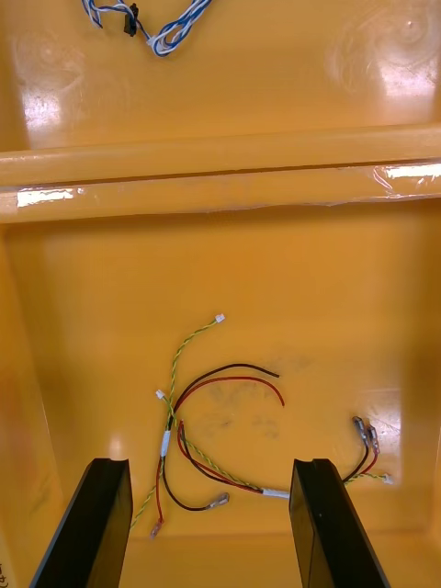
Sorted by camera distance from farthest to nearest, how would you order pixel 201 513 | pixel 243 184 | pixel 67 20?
pixel 201 513 > pixel 67 20 > pixel 243 184

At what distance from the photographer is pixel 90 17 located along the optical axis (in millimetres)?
200

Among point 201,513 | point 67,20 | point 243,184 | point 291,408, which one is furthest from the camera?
point 201,513

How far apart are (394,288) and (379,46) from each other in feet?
0.481

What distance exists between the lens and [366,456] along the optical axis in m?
0.280

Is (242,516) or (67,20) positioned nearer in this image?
(67,20)

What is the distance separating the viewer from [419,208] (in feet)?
0.755

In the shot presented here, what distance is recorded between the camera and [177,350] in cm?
25.8

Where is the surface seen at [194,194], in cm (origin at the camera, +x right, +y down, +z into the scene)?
(-0.8, -4.6, 16.7)

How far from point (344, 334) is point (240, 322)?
7.3cm

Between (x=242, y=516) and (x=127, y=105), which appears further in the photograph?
(x=242, y=516)

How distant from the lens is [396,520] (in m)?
0.296

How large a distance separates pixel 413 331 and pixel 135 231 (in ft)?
0.666

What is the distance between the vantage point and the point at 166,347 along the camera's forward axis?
258 millimetres

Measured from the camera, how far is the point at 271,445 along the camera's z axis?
0.278 meters

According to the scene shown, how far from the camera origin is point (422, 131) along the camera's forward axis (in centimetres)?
15.9

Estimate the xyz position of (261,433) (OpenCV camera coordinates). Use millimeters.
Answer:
(37, 106, 275)

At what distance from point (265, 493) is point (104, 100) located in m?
0.306

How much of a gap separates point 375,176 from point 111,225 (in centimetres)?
15.7

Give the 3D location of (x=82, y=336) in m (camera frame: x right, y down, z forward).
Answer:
(-0.093, 0.031, 0.257)

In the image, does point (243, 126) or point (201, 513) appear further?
point (201, 513)

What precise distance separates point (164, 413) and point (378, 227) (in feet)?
0.655

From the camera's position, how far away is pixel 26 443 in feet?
0.836
